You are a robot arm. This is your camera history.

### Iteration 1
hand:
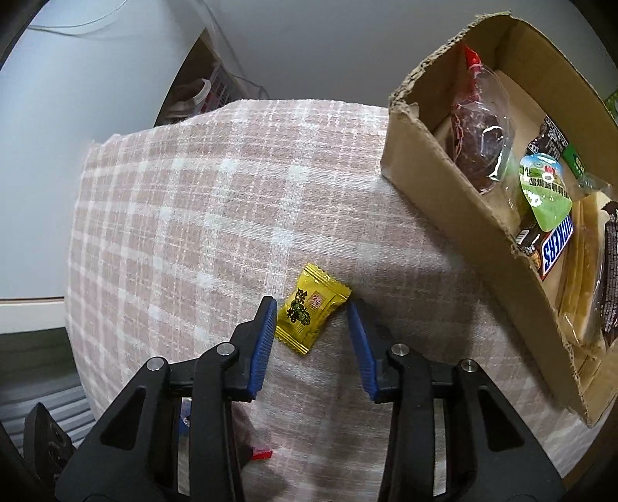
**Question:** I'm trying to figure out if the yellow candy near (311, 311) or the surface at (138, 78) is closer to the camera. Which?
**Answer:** The yellow candy near (311, 311)

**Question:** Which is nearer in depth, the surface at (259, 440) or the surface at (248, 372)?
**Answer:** The surface at (248, 372)


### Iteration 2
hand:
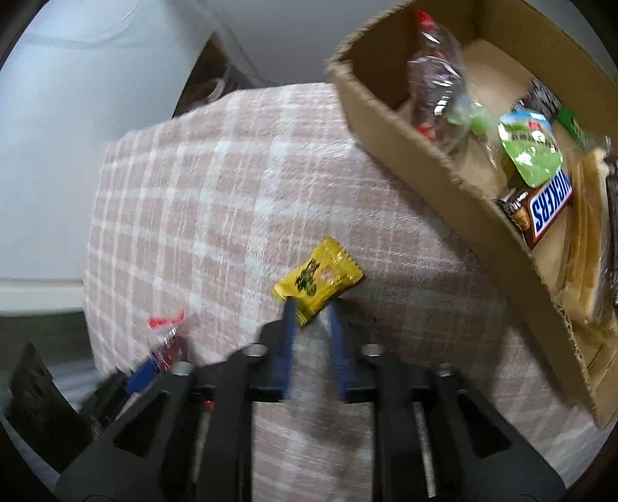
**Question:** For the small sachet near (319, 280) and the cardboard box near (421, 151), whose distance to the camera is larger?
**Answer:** The small sachet

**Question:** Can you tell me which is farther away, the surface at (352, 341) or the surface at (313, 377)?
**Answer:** The surface at (313, 377)

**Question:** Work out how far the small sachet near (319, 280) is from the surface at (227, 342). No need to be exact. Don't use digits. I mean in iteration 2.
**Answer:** Seven centimetres


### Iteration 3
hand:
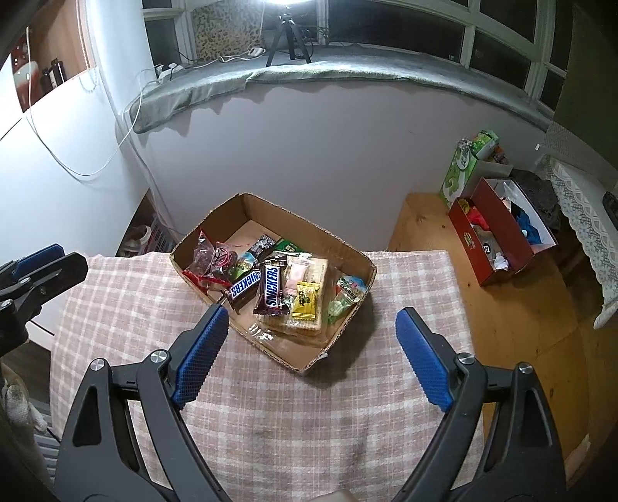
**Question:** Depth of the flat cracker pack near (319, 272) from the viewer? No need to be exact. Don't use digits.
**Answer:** Thirty-one centimetres


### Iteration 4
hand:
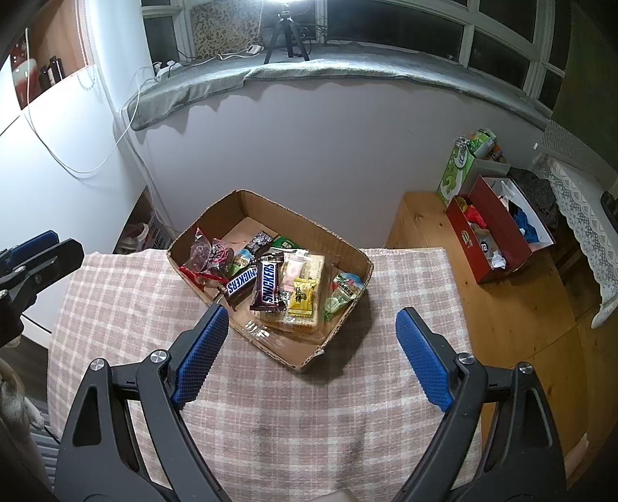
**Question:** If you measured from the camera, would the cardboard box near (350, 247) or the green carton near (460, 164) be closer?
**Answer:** The cardboard box

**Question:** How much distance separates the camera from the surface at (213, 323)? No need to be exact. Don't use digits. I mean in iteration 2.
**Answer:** Fourteen centimetres

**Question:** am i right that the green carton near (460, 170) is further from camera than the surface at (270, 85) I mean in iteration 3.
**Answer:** Yep

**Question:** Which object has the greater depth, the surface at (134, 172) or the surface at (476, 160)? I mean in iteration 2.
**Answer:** The surface at (134, 172)

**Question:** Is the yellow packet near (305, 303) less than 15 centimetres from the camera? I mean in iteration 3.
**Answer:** Nope

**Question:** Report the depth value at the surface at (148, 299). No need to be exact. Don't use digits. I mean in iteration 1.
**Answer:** Fourteen centimetres

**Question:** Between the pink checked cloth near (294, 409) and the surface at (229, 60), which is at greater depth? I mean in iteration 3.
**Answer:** The surface at (229, 60)

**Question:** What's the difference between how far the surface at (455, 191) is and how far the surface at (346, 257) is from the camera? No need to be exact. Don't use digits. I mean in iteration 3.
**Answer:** Thirty-eight centimetres

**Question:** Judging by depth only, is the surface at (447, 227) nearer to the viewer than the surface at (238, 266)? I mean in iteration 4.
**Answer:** Nope

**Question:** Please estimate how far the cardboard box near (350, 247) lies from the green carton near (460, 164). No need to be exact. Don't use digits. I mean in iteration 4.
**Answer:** Sixty-two centimetres

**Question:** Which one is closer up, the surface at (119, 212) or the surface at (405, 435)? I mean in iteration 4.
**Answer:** The surface at (405, 435)

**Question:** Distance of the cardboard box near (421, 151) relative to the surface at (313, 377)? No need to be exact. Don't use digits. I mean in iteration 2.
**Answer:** Twelve centimetres

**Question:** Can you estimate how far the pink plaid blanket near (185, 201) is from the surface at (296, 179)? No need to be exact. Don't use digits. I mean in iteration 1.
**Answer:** Seven centimetres

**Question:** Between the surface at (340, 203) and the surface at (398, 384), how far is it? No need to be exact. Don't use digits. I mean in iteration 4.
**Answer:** Seventy centimetres

